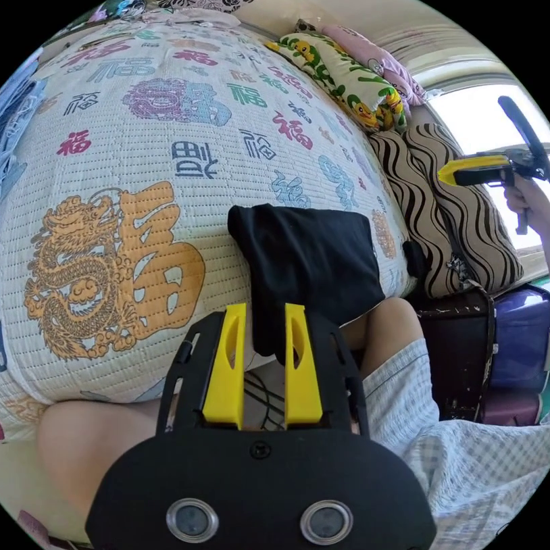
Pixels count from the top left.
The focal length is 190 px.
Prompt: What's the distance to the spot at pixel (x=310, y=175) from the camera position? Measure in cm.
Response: ~38.5 cm.

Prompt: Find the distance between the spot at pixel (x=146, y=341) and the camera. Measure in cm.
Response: ~15.4 cm.

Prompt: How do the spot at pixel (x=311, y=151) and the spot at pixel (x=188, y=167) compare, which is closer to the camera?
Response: The spot at pixel (x=188, y=167).

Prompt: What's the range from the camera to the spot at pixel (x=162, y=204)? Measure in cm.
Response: ~19.3 cm.

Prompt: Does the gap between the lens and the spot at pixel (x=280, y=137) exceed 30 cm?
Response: Yes.

